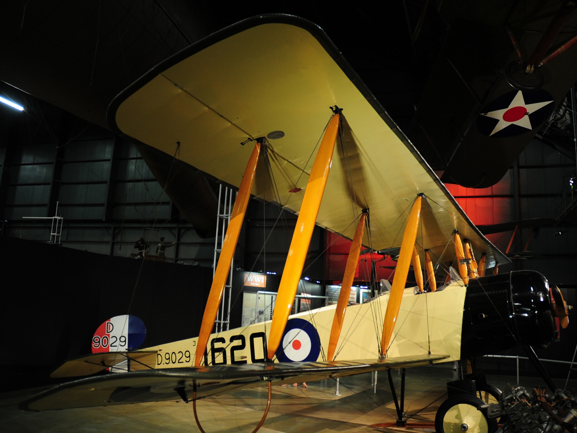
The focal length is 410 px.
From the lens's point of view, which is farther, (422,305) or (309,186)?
(422,305)

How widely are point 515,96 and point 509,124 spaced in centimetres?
49

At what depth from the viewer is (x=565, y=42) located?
5.52 metres

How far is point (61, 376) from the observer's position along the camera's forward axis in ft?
13.5

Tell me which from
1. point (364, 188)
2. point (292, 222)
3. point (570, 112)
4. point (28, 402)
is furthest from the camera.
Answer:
point (292, 222)

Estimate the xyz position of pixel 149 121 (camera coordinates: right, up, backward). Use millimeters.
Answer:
(-1202, 821, -3524)

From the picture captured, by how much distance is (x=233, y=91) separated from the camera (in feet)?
10.4

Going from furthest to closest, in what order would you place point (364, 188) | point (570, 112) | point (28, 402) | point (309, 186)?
point (570, 112)
point (364, 188)
point (309, 186)
point (28, 402)

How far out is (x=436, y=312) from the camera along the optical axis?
5215 mm

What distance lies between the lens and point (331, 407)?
6665 millimetres

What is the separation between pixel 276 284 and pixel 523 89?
10.6 metres

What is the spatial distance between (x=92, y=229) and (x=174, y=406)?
52.0 feet

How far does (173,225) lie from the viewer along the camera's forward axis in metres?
19.1

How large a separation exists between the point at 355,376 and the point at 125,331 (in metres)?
5.65

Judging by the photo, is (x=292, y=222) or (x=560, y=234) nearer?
(x=560, y=234)

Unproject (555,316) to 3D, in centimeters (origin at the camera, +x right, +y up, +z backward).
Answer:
(304, -114, -464)

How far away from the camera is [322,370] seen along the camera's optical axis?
271cm

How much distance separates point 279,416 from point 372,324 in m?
1.92

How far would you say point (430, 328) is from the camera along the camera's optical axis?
206 inches

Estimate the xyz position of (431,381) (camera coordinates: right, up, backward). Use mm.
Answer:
(3610, -4150, -10273)

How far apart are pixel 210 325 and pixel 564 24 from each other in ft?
19.2

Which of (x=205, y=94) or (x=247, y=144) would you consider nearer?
(x=205, y=94)

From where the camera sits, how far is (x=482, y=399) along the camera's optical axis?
5496 millimetres
